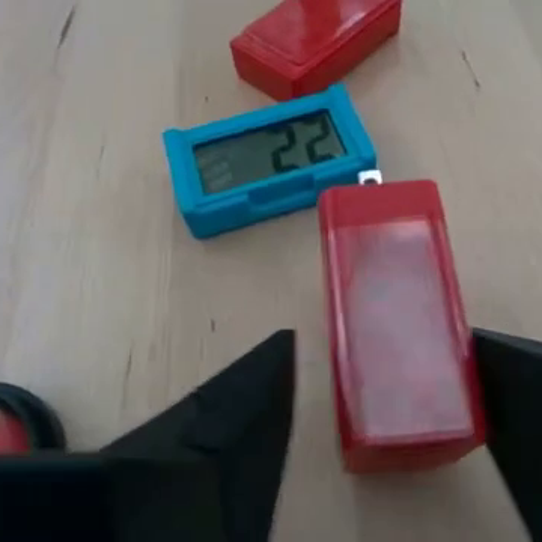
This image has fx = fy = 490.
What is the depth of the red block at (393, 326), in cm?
9.6
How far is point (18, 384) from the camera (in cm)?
13.7
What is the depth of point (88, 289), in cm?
15.0
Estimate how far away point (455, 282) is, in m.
0.101
